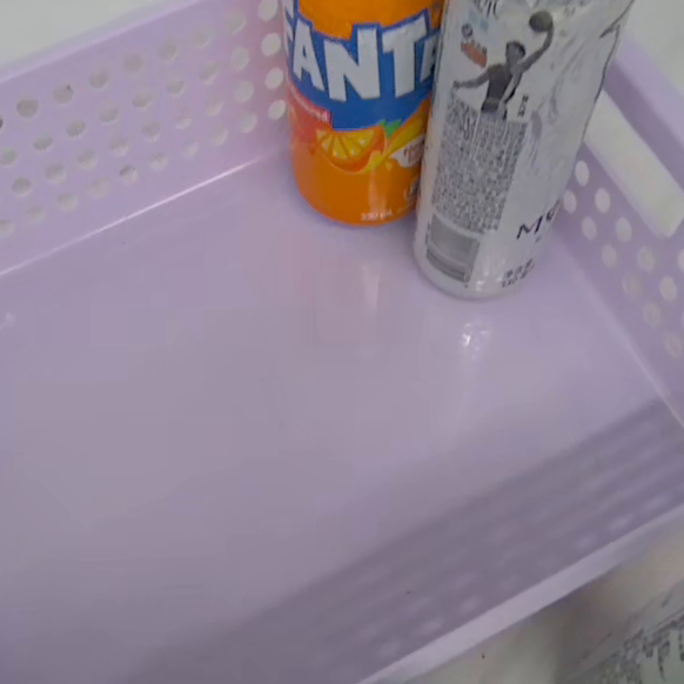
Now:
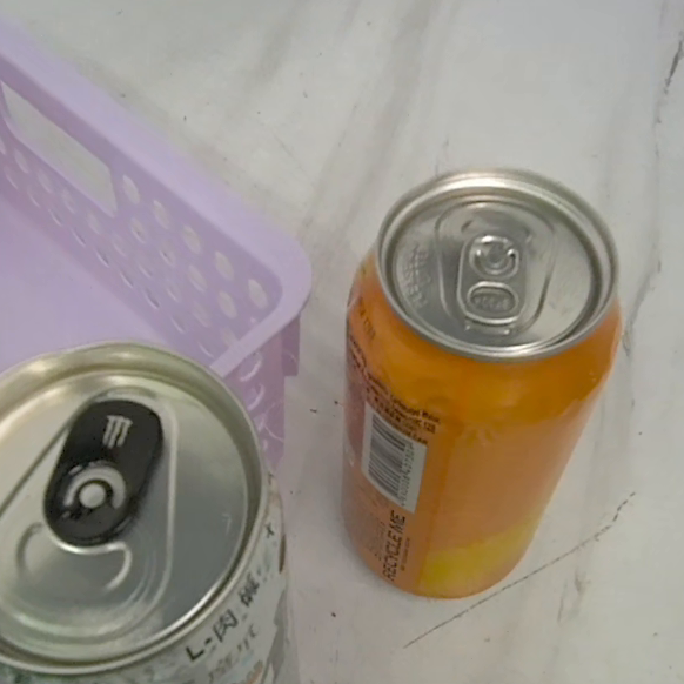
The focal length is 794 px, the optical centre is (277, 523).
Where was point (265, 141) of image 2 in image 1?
out of view
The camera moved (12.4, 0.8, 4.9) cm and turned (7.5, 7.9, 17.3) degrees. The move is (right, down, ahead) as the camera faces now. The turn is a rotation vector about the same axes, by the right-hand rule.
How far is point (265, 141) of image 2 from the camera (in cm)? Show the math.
Match in image 1: out of view, so can't triangulate
Depth by eye ~ 33.5 cm
